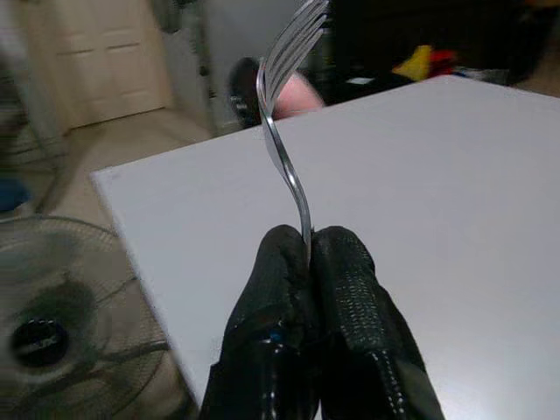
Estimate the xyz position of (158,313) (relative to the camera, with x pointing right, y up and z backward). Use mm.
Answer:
(-94, -83, -273)

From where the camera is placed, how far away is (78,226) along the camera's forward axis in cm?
65.3

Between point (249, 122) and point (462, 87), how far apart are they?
1.614ft

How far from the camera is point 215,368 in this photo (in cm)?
6.4

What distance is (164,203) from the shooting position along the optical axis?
1.312 feet

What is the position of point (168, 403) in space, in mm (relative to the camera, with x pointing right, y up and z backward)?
(-251, -441, -788)

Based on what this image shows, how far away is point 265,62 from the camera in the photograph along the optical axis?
9.8cm

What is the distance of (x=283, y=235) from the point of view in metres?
0.084

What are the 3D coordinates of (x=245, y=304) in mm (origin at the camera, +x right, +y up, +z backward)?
(-7, -19, -67)

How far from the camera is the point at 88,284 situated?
2.188 feet

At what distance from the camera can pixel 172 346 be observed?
24.9 cm

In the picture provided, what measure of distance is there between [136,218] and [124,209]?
0.023 m

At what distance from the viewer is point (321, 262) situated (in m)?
0.079

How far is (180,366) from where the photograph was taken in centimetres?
23.8
